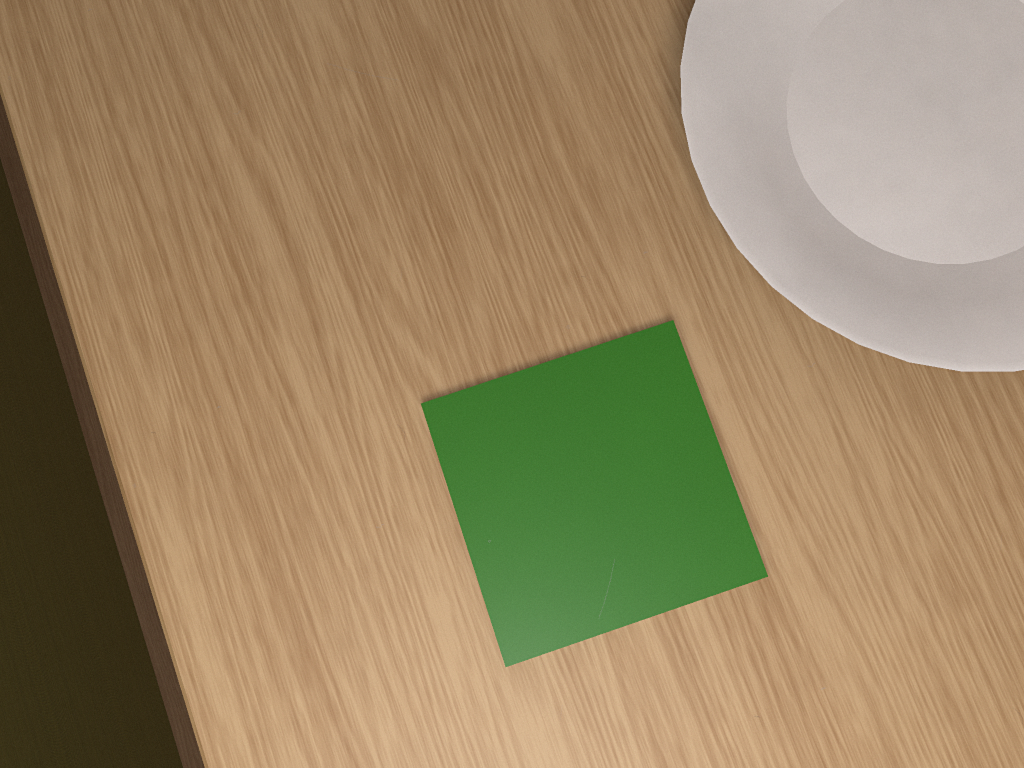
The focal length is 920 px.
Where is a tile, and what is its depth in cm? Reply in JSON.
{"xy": [592, 492], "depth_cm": 31.9}
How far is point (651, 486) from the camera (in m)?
0.319
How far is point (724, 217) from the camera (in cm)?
31.2
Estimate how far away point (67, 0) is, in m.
0.351
